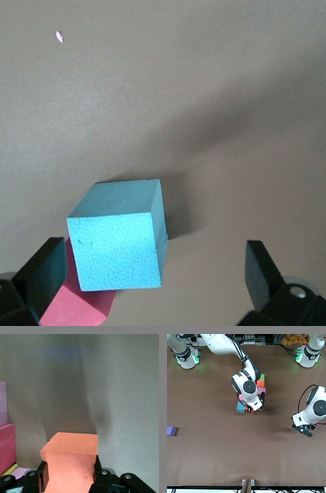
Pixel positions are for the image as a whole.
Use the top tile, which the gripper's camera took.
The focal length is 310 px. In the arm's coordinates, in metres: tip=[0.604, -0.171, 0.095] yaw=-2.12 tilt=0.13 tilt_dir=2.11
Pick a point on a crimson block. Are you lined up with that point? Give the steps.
Crimson block: at (82, 306)
Where the gripper would land: (170, 188)
Gap right in the picture ≈ -0.063 m
Gap up in the picture ≈ -0.073 m
Picture right, in the arm's axes = (cos(yaw), sin(yaw)) = (cos(-2.12), sin(-2.12)) = (-0.522, -0.853)
Picture up, in the arm's axes = (-sin(yaw), cos(yaw)) = (0.853, -0.522)
Move = gap right * picture right + gap up * picture up = -0.063 * (-0.522, -0.853) + (-0.073) * (0.853, -0.522) = (-0.029, 0.092) m
Goal = tip + move = (0.604, -0.171) + (-0.029, 0.092) = (0.575, -0.079) m
Length of the move = sqrt((-0.029)^2 + 0.092^2) = 0.096 m
Lined up (within 0.02 m)? 0.096 >= 0.02, so no
